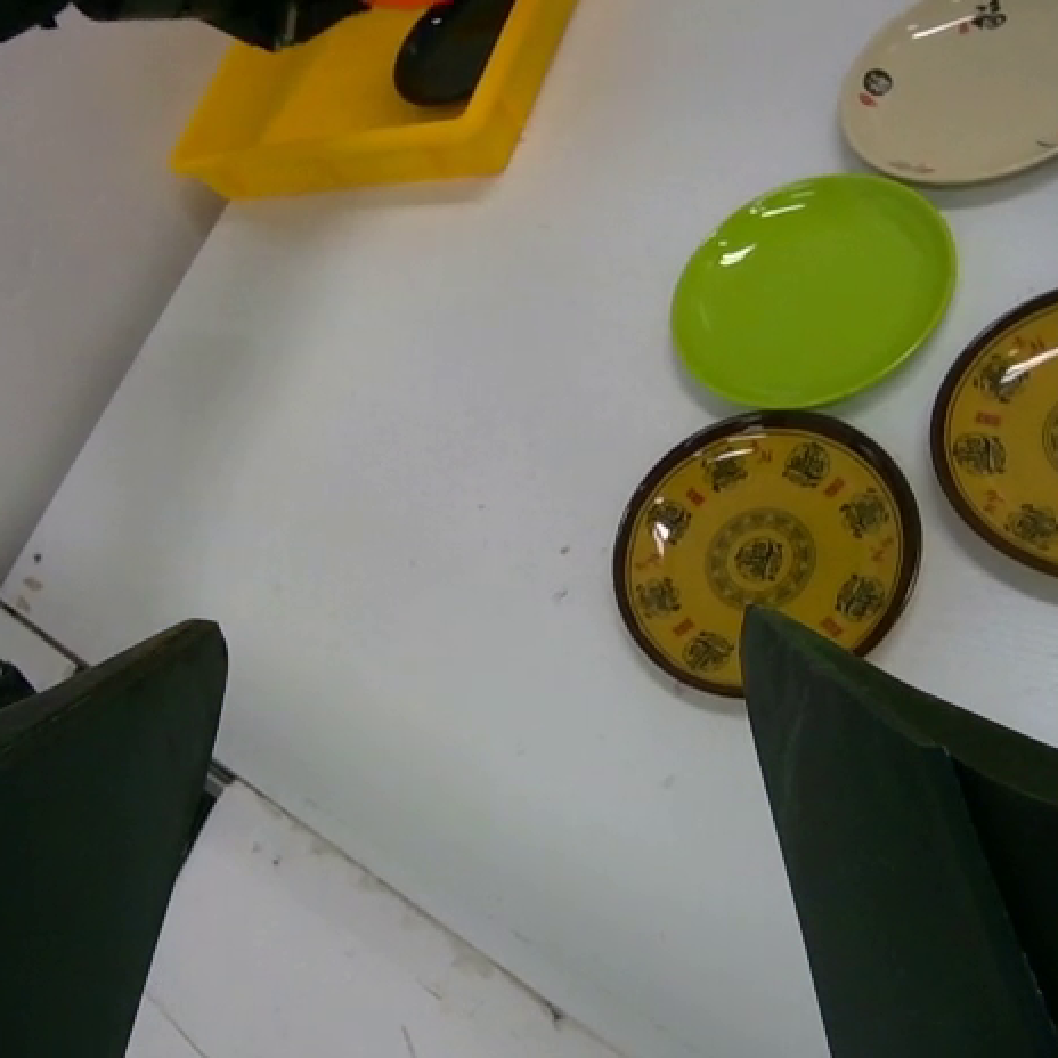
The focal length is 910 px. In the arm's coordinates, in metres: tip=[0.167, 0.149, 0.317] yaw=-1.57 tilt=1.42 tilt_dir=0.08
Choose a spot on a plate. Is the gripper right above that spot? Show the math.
Plate: at (778, 509)
Spot straight below the gripper: (854, 874)
Offset right in the picture ~ -0.003 m
Offset up in the picture ~ 0.173 m
Picture right, in the arm's axes = (cos(yaw), sin(yaw)) = (cos(-1.57), sin(-1.57)) = (0.001, -1.000)
Picture up, in the arm's axes = (-sin(yaw), cos(yaw)) = (1.000, 0.001)
Move = offset right * picture right + offset up * picture up = -0.003 * (0.001, -1.000) + 0.173 * (1.000, 0.001) = (0.173, 0.003) m
Goal = tip + move = (0.167, 0.149) + (0.173, 0.003) = (0.340, 0.152) m
Distance to move = sqrt(0.173**2 + 0.003**2) = 0.173 m
Lined up (within 0.02 m)? 0.173 >= 0.02, so no
